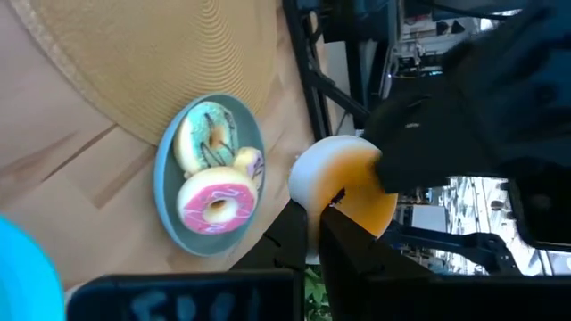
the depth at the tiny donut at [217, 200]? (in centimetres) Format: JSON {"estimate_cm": 30.4}
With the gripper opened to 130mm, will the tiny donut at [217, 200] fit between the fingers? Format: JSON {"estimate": true}
